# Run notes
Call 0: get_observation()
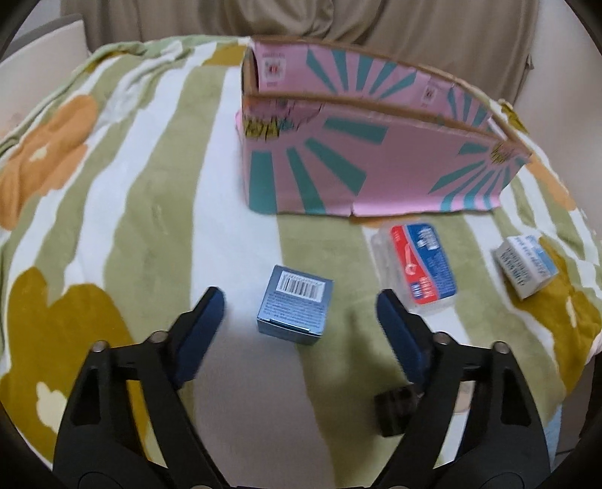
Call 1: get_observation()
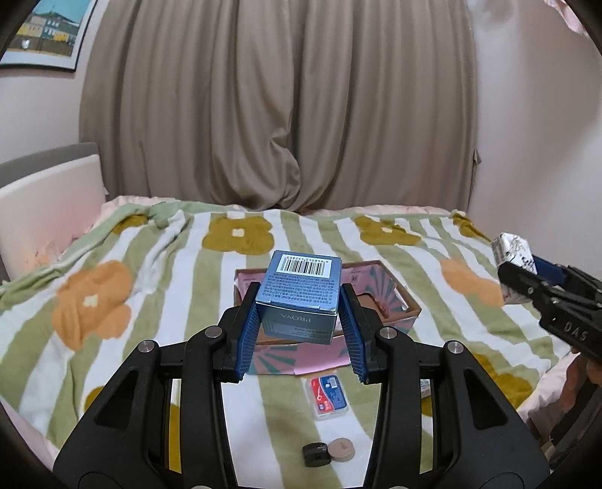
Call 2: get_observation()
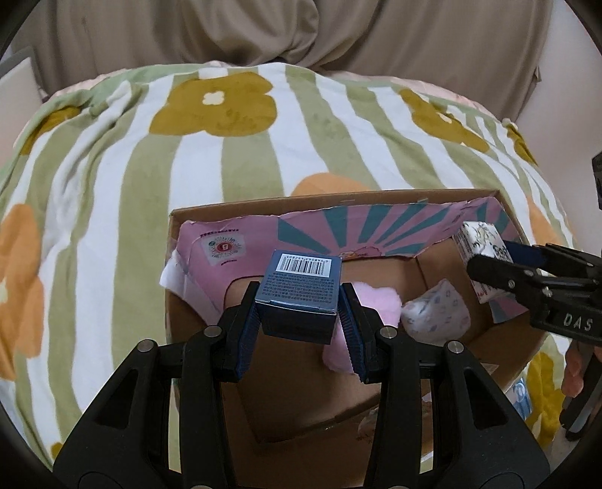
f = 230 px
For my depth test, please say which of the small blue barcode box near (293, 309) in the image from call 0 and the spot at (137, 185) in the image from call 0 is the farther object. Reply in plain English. The spot at (137, 185) in the image from call 0, by depth.
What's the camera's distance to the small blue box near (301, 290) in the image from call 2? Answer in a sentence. It's 101 mm away.
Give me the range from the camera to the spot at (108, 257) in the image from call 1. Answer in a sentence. The camera is 469 mm from the spot at (108, 257) in the image from call 1.
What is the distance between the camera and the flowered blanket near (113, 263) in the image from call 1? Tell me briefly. Looks like 463 mm.
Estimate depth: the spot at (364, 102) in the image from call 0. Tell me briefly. Somewhere near 113 mm.
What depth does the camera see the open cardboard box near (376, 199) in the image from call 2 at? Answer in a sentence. The depth is 155 mm.
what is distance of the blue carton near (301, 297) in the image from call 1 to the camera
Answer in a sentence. It's about 97 mm away.
